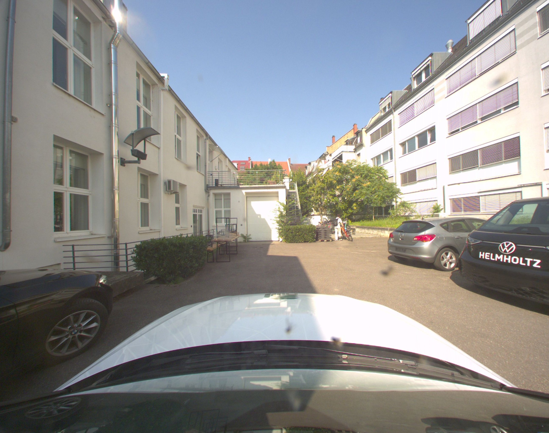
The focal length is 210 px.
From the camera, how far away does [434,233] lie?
575 cm

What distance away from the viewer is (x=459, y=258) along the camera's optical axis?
167 inches

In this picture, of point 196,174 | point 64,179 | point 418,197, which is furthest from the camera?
point 418,197

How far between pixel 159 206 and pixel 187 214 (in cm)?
282

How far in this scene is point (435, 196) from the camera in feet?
55.7

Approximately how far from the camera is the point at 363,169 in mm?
21739

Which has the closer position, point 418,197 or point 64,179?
point 64,179

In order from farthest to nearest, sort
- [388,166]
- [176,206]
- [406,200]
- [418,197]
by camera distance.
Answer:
[388,166]
[406,200]
[418,197]
[176,206]

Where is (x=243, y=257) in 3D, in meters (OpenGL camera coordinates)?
(-1.36, -1.62, -7.96)

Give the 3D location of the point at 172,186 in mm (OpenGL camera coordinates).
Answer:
(-4829, 1280, -9351)

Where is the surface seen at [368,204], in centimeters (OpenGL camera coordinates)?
(979, 118, -2223)

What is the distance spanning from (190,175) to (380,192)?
15500 mm

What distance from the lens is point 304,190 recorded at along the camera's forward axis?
25855 millimetres

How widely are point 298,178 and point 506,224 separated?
2272 cm

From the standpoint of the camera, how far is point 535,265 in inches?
123

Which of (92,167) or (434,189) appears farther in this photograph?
(434,189)

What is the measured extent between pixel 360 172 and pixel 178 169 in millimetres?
17804

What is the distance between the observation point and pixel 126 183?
7.05m

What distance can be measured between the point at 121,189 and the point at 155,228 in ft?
8.33

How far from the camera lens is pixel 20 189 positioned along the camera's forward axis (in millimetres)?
4134

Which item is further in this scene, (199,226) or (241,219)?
(241,219)

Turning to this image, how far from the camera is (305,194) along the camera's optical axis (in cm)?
2597

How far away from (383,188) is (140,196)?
738 inches
